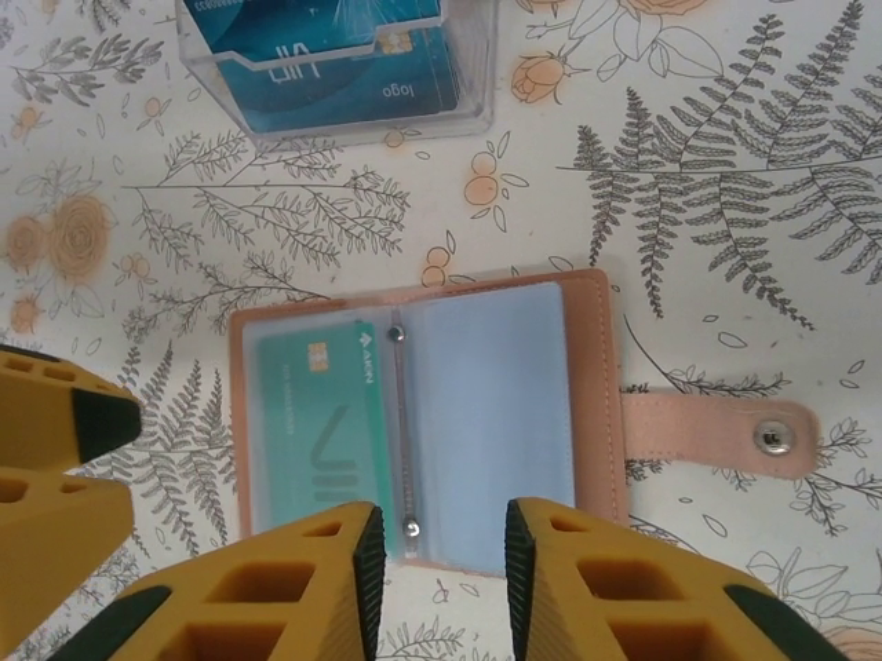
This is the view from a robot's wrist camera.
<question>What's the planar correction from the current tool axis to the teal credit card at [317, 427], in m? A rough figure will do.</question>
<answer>left 0.05 m and down 0.06 m</answer>
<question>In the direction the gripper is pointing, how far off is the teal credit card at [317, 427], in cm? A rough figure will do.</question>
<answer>11 cm</answer>
